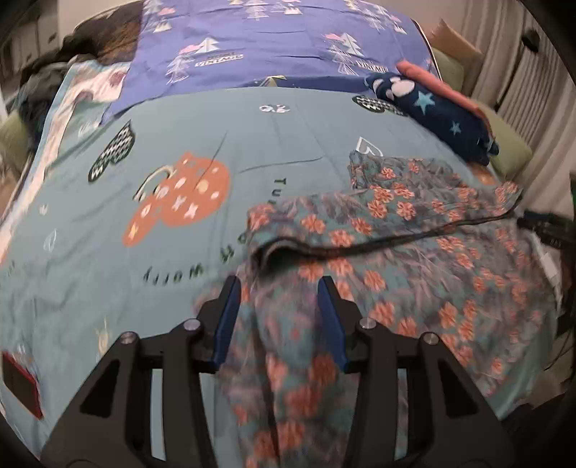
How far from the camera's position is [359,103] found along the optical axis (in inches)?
14.92

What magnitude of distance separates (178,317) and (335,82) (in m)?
0.715

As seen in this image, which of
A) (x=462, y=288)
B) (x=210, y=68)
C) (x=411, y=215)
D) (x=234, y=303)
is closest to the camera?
(x=234, y=303)

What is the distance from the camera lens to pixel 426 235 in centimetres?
17.5

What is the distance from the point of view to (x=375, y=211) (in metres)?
0.179

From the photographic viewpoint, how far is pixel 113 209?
268 mm

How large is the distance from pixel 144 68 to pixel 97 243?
0.768 metres

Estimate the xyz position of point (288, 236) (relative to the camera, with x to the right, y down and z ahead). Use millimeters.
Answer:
(6, 6, 139)

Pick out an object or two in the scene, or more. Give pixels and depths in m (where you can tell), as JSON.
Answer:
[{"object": "teal bedspread", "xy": [108, 288], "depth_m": 0.188}, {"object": "flowered garment", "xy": [396, 259]}]

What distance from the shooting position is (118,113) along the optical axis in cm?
43.6

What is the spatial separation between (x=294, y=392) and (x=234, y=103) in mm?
401

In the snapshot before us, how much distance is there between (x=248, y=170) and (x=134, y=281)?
16.6cm

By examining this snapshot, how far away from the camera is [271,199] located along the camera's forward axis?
201mm

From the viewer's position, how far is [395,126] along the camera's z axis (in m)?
0.334

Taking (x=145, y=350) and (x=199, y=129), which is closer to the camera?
(x=145, y=350)

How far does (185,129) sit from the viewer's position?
321mm

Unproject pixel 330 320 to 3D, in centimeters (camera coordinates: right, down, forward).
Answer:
(2.2, 4.0, 8.7)

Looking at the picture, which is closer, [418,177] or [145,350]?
[145,350]
